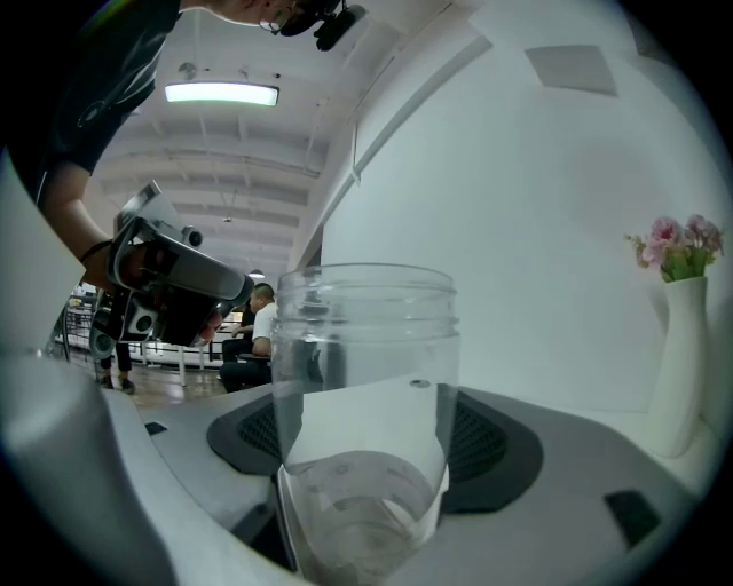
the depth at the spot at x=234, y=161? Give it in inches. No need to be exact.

75 inches

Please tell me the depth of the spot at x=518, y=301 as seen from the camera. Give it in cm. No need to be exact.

34 centimetres

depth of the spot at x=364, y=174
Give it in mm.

1175 millimetres

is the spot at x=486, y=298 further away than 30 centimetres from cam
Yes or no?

yes

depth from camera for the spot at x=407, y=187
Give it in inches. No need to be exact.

29 inches

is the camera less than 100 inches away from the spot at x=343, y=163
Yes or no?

yes

